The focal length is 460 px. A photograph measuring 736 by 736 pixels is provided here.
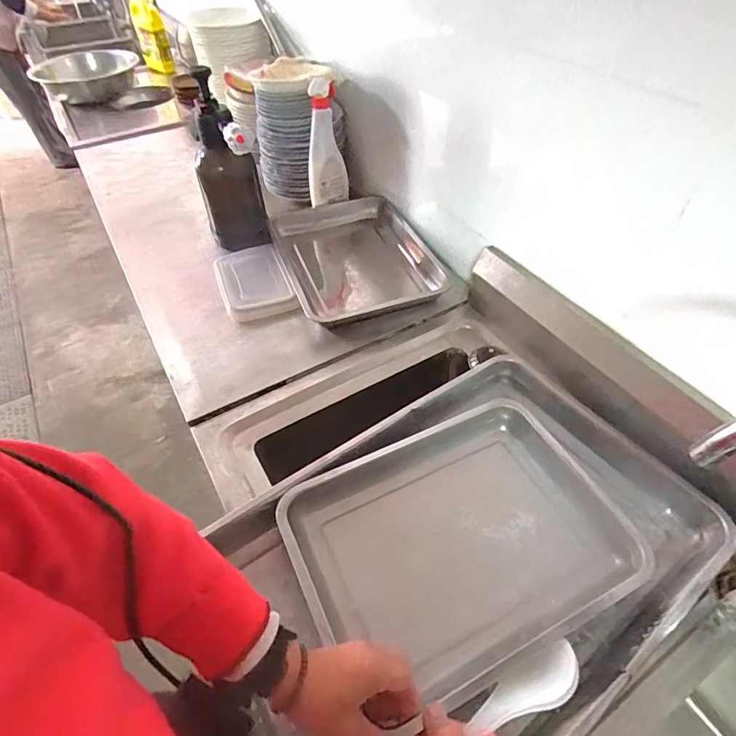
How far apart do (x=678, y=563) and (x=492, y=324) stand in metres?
0.473

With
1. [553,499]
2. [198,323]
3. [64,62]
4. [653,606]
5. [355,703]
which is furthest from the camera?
[64,62]

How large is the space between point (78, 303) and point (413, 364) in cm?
188.3

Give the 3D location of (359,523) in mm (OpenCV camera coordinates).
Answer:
(-11, 206, 612)

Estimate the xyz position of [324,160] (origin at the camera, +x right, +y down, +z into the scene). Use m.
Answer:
(-0.100, -0.481, 1.069)

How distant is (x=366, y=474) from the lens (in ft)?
2.101

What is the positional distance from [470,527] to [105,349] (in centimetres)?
178.1

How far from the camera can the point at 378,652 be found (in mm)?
439

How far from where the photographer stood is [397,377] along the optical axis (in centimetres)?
80.1

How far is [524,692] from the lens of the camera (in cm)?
45.2

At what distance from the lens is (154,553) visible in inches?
13.18

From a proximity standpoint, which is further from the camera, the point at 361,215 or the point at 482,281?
the point at 361,215

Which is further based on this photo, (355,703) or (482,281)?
(482,281)

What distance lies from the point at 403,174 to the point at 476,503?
885 mm

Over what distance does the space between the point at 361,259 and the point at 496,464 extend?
74.4cm

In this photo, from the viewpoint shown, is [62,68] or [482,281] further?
[62,68]

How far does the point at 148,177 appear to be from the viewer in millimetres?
1286

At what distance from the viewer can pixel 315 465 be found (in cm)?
62.9

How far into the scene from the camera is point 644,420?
673 millimetres

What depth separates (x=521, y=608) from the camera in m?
0.532

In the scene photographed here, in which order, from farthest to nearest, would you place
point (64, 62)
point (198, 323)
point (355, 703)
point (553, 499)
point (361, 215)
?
1. point (64, 62)
2. point (361, 215)
3. point (198, 323)
4. point (553, 499)
5. point (355, 703)

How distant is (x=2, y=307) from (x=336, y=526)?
227.0 centimetres

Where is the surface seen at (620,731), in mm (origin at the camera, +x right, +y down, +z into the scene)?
(257, 371, 471)
